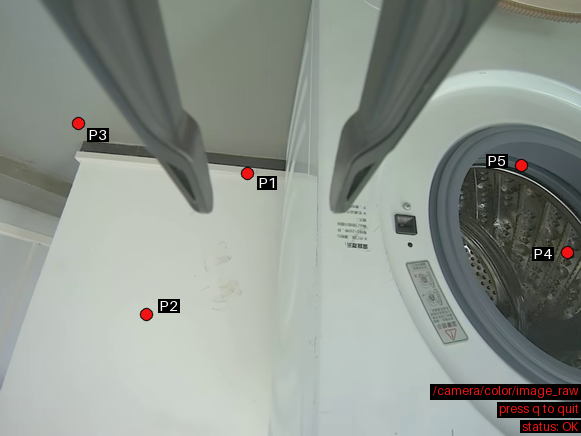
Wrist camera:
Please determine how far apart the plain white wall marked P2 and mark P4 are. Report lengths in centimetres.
99.0
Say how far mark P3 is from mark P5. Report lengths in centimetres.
113.0
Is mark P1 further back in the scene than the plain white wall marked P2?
Yep.
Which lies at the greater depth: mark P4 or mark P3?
mark P3
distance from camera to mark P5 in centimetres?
48.3
